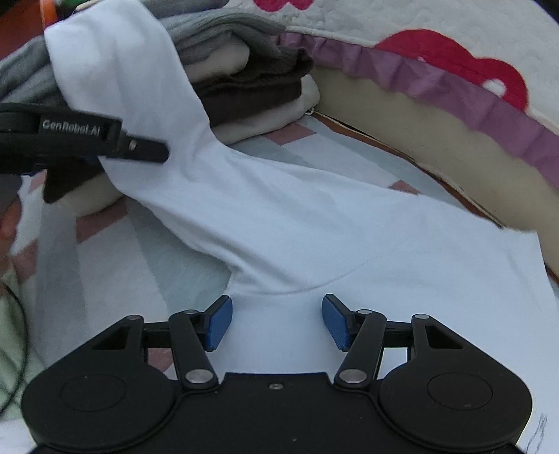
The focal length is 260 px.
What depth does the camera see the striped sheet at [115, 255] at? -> 19.9 cm
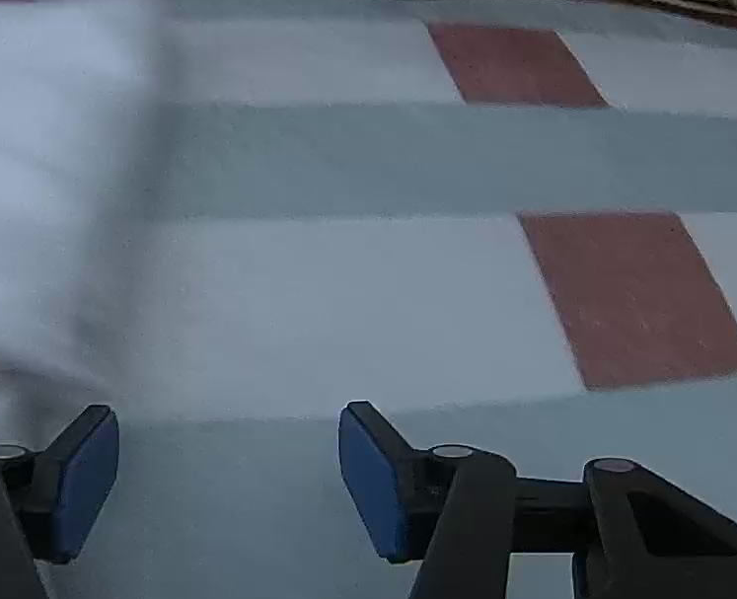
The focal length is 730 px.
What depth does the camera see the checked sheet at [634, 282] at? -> 23.2 cm
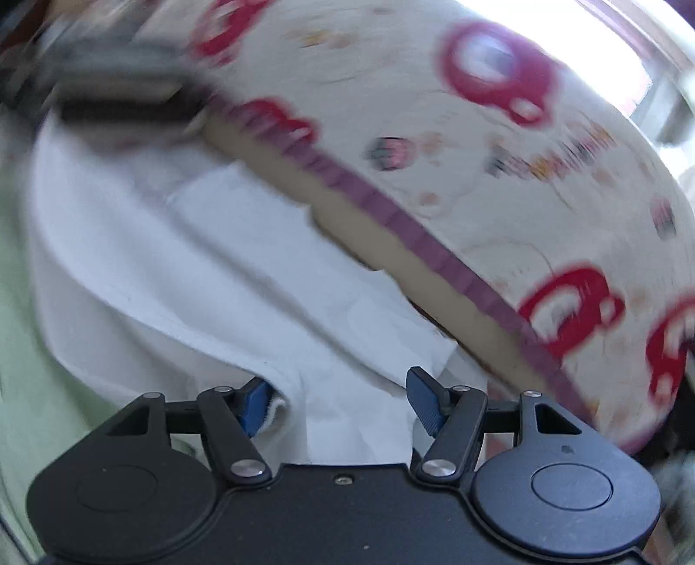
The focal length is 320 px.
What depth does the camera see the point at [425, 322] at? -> 54.7 cm
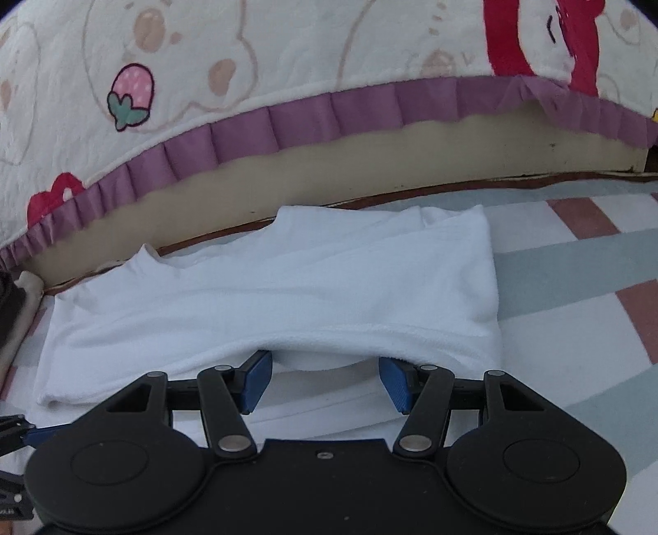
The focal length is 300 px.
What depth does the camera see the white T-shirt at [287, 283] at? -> 22.9 cm
